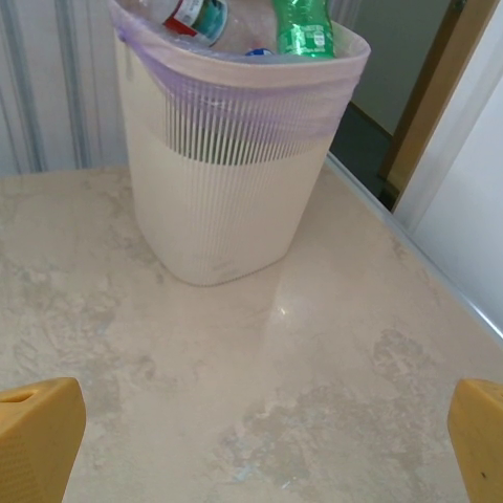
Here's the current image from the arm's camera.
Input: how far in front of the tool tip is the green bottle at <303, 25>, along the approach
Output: Approximately 43 cm
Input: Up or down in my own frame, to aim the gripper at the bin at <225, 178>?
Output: Down
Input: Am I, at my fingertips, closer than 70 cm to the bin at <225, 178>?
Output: Yep
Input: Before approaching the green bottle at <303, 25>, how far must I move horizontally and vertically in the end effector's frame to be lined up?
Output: Right by 4 cm; up by 9 cm
